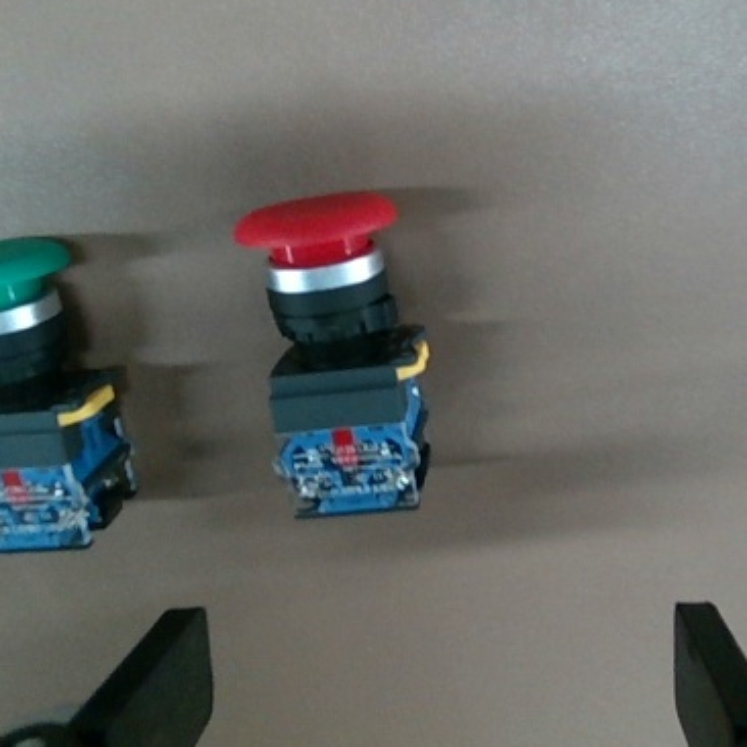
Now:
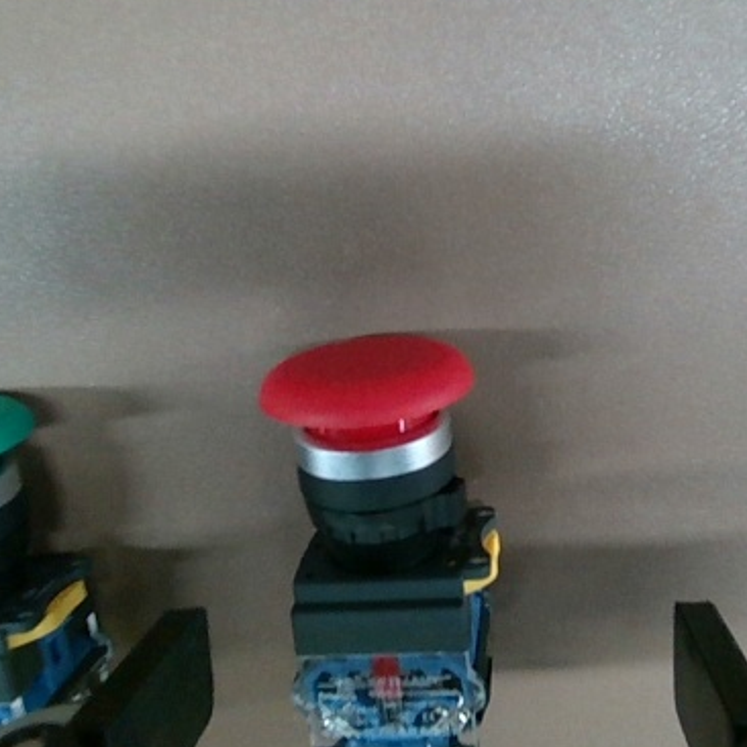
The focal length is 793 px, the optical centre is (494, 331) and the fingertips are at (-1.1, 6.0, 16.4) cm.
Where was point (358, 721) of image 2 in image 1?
[326, 484]
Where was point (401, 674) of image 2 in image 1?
[354, 443]
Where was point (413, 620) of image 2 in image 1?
[361, 400]
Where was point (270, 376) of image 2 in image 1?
[244, 217]
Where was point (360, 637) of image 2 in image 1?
[322, 416]
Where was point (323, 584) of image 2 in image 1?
[291, 376]
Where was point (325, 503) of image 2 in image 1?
[287, 312]
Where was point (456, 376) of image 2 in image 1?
[385, 209]
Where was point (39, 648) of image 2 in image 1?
[81, 430]
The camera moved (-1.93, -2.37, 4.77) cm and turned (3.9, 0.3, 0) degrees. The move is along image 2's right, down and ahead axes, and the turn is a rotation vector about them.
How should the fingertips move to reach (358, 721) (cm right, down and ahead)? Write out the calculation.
In image 1: (326, 484)
Lens distortion: small
Without the rotation = (326, 484) rotated by (-3.9, -0.3, 0) degrees = (319, 541)
Shift in y = 541 - 721 = -180 px
Pixels from centre = 541 - 331 = 210 px
Depth = (focal length * move down - pixels from centre * move ahead) / shift = (793 * (-2.37) - 210 * 4.77) / (-180) = (-1879.41 - 1001.7) / (-180) = -2881.11 / (-180) = 16.0 cm
Right of the camera = (x - centre x) * depth / focal length = (358 - 494) * 16.0 / 793 = -2.7 cm
Down from the camera = (y - centre y) * depth / focal length = (721 - 331) * 16.0 / 793 = 7.9 cm
From the fingertips = (right, down, depth) - fingertips = (-2.7, 7.9, 16.0) - (-1.1, 6.0, 16.4) = (-1.6, 1.9, -0.4) cm
If I closed now, would that point be between the fingertips? no
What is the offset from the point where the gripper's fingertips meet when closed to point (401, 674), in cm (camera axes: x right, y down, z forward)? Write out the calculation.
In image 1: (354, 443)
Lens distortion: small
Without the rotation = (354, 443) rotated by (-3.9, -0.3, 0) degrees = (348, 499)
Shift in y = 499 - 674 = -175 px
Pixels from centre = 499 - 331 = 168 px
Depth = (focal length * move down - pixels from centre * move ahead) / shift = (793 * (-2.37) - 168 * 4.77) / (-175) = (-1879.41 - 801.36) / (-175) = -2680.77 / (-175) = 15.3 cm
Right of the camera = (x - centre x) * depth / focal length = (401 - 494) * 15.3 / 793 = -1.8 cm
Down from the camera = (y - centre y) * depth / focal length = (674 - 331) * 15.3 / 793 = 6.6 cm
From the fingertips = (right, down, depth) - fingertips = (-1.8, 6.6, 15.3) - (-1.1, 6.0, 16.4) = (-0.7, 0.6, -1.1) cm
If I closed now, would that point be between the fingertips? yes
